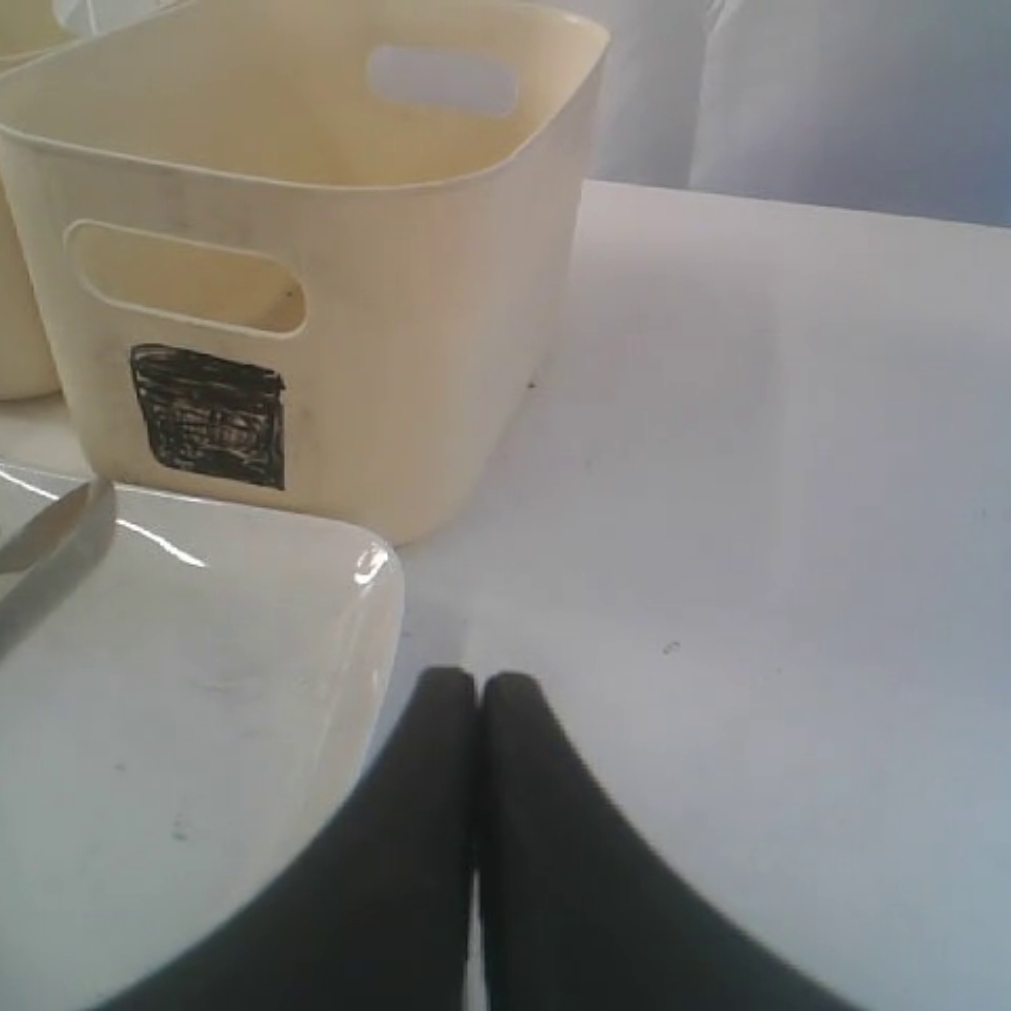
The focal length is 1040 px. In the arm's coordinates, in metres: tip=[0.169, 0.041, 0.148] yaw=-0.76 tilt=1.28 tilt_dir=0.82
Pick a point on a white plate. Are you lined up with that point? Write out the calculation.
White plate: pixel (167, 696)
Where the gripper would land if lowered straight down: below the image
Error right in the image ≈ -0.094 m
Error up in the image ≈ 0.137 m
Image right, in the arm's axes = (cos(yaw), sin(yaw)) = (cos(-0.76), sin(-0.76)) = (0.725, -0.689)
Image up, in the arm's axes = (-sin(yaw), cos(yaw)) = (0.689, 0.725)
Move = error right × image right + error up × image up = -0.094 × (0.725, -0.689) + 0.137 × (0.689, 0.725) = (0.026, 0.164) m
Goal = tip + move = (0.169, 0.041) + (0.026, 0.164) = (0.195, 0.205) m
Distance to move = √(0.026² + 0.164²) = 0.166 m
Lined up (within 0.02 m)? 0.166 ≥ 0.02, so no
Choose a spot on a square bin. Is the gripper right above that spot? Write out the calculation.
Square bin: pixel (314, 211)
Where the gripper would land if lowered straight down: below the image
Error right in the image ≈ -0.045 m
Error up in the image ≈ 0.195 m
Image right, in the arm's axes = (cos(yaw), sin(yaw)) = (cos(-0.76), sin(-0.76)) = (0.725, -0.689)
Image up, in the arm's axes = (-sin(yaw), cos(yaw)) = (0.689, 0.725)
Move = error right × image right + error up × image up = -0.045 × (0.725, -0.689) + 0.195 × (0.689, 0.725) = (0.102, 0.172) m
Goal = tip + move = (0.169, 0.041) + (0.102, 0.172) = (0.271, 0.213) m
Distance to move = √(0.102² + 0.172²) = 0.200 m
Lined up (within 0.02 m)? 0.200 ≥ 0.02, so no
